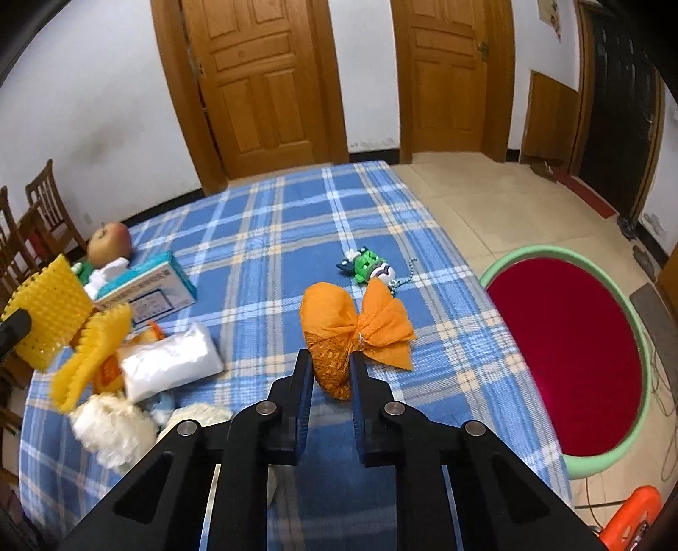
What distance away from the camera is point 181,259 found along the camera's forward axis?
254 mm

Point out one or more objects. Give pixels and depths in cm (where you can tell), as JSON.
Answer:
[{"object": "white plastic bag", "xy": [170, 360], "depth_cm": 13.3}, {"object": "orange mesh bag", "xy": [335, 322]}]

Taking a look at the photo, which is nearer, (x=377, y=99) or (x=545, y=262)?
(x=545, y=262)

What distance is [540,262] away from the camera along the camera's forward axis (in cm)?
23.1

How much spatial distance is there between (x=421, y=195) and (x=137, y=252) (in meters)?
1.363

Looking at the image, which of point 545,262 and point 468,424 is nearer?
point 468,424

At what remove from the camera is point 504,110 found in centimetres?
131.2

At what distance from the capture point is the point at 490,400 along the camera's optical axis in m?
0.125

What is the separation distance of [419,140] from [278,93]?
108.7 cm

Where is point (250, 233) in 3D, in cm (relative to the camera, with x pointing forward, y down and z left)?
(26.4, -6.0, 8.8)

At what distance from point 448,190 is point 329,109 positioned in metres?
0.864

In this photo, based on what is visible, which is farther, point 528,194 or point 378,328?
point 528,194

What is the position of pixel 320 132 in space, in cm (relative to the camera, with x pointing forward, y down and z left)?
(155.6, -107.6, 9.0)

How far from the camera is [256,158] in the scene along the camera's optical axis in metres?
1.658

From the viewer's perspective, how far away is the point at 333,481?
0.109 metres

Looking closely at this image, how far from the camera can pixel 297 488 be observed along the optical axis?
0.353 feet

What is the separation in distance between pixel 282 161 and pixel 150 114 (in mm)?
1015

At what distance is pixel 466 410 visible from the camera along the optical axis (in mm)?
124
